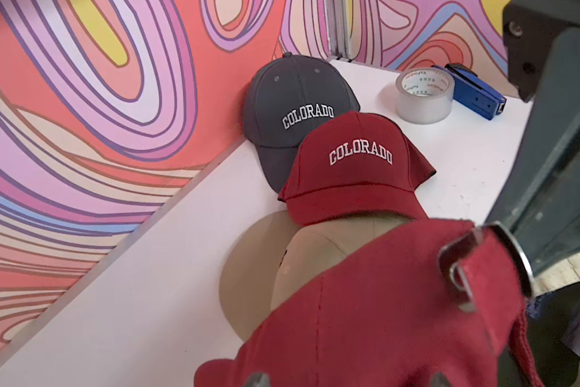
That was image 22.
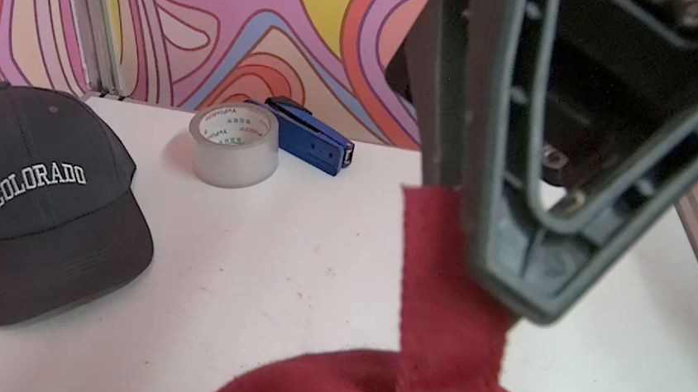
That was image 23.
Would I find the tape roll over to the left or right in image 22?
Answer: right
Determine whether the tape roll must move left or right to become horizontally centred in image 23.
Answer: right
